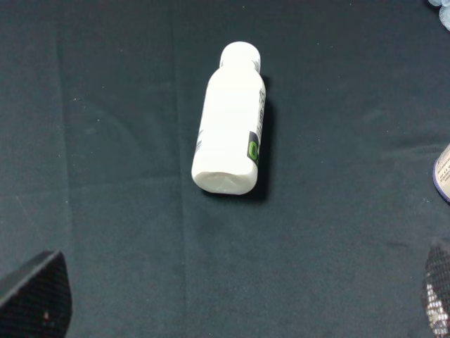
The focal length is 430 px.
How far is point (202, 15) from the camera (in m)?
0.516
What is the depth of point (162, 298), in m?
0.345
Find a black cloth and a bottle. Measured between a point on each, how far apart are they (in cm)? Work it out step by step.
Black cloth: at (314, 255), depth ≈ 36.1 cm
Bottle: at (226, 162), depth ≈ 35.6 cm
Gap in the image plane ≈ 10.8 cm
Depth gap = 36.1 - 35.6 = 0.5 cm
Distance = sqrt(gap in the image plane^2 + depth gap^2) = sqrt(10.8^2 + 0.5^2) = 10.8 cm
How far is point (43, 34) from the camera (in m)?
0.502
